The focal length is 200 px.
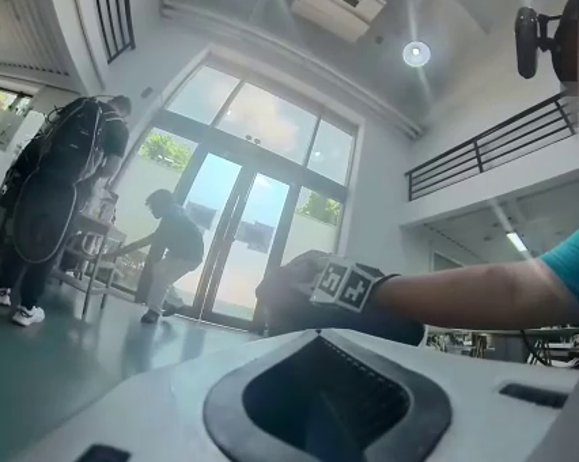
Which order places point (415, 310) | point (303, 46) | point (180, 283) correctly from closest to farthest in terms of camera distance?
point (415, 310), point (180, 283), point (303, 46)

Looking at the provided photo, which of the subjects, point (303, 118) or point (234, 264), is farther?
point (303, 118)

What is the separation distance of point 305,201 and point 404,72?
12.631 ft

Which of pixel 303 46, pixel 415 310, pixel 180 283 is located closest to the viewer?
pixel 415 310

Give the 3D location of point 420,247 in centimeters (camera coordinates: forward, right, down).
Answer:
(390.7, 283.3, 37.9)

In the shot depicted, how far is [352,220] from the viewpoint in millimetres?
3395

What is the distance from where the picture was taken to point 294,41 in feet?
11.010

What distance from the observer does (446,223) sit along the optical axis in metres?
3.636

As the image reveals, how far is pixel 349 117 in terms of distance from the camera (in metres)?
4.134

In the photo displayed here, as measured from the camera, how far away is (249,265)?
2.990 m

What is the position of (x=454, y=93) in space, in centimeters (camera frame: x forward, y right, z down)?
(322.5, 364.8, -318.1)

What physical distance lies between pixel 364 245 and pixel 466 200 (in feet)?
6.006

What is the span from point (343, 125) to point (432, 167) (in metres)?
2.155

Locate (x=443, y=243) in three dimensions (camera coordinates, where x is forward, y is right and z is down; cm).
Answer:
(425.7, 381.0, 33.3)

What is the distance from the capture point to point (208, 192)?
9.830 ft

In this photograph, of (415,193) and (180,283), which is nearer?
(180,283)

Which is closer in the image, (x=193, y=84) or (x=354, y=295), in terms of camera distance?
(x=354, y=295)

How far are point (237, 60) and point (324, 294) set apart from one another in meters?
4.895

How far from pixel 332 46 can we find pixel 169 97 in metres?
3.452

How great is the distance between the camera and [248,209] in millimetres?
3145

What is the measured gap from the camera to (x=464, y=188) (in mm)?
2545

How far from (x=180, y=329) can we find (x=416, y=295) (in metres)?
2.401

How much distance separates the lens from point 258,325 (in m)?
2.824
